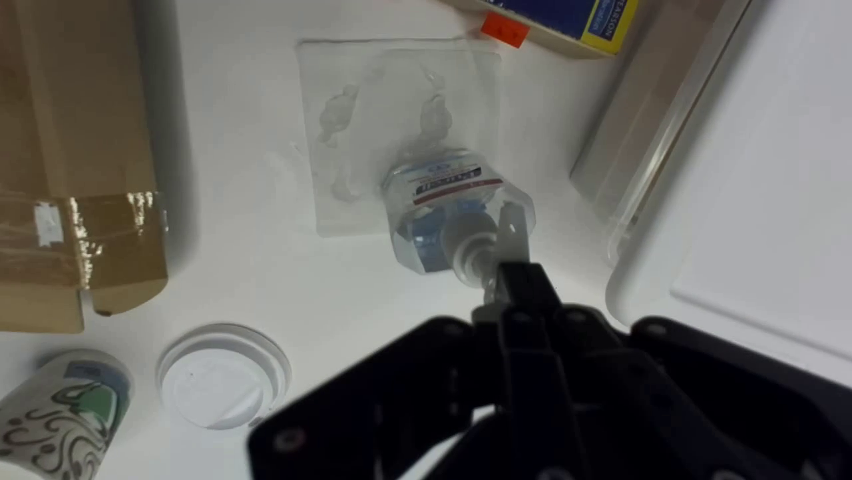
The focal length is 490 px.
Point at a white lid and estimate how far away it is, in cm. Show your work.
Position in the image: (223, 372)
Edge pixels: (223, 325), (223, 430)
Span in the image = 430 - 325 = 105 px
Real span ≈ 8.1 cm
Distance from the camera = focal length * real span / span in the image = 490 * 8.1 / 105 = 37.8 cm
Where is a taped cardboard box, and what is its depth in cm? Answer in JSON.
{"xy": [81, 219], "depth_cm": 25.6}
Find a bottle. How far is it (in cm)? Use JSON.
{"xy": [460, 212], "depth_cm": 22.8}
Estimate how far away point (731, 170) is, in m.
0.23
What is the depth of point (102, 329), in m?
0.34
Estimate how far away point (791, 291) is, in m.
0.26
